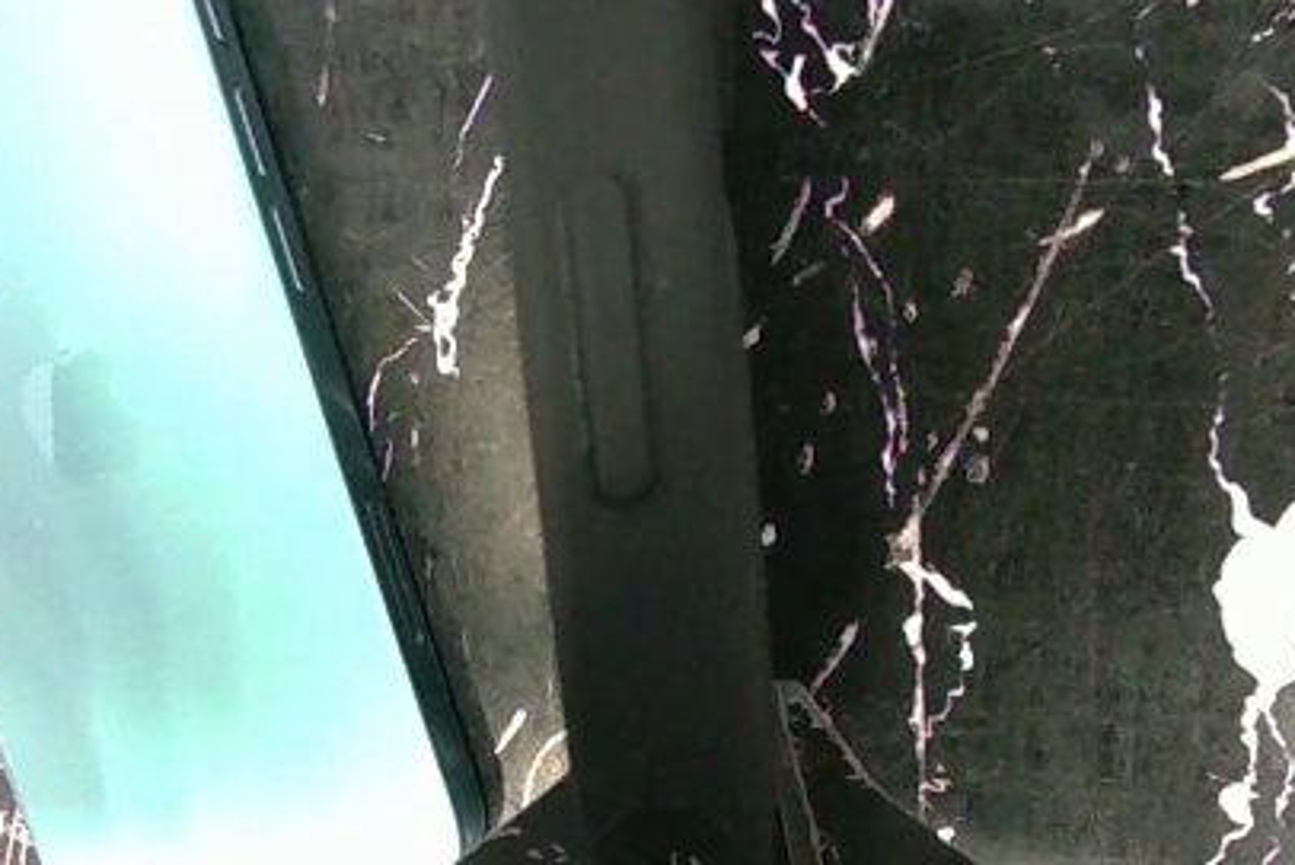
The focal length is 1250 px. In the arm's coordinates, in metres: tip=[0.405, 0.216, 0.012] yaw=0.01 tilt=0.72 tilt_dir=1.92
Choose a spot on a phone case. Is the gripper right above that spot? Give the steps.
Phone case: at (623, 311)
Going straight down, the gripper lands at: (726, 697)
Gap right in the picture ≈ 0.015 m (as if seen from straight overhead; perspective puts the point's pixel left of the landing spot)
Gap up in the picture ≈ 0.048 m
Picture right, in the arm's axes = (cos(yaw), sin(yaw)) = (cos(0.01), sin(0.01)) = (1.000, 0.010)
Picture up, in the arm's axes = (-sin(yaw), cos(yaw)) = (-0.010, 1.000)
Move = gap right * picture right + gap up * picture up = 0.015 * (1.000, 0.010) + 0.048 * (-0.010, 1.000) = (0.015, 0.048) m
Target = tip + move = (0.405, 0.216) + (0.015, 0.048) = (0.420, 0.264) m
Length of the move = sqrt(0.015^2 + 0.048^2) = 0.050 m
Lined up (within 0.02 m)? 0.050 >= 0.02, so no
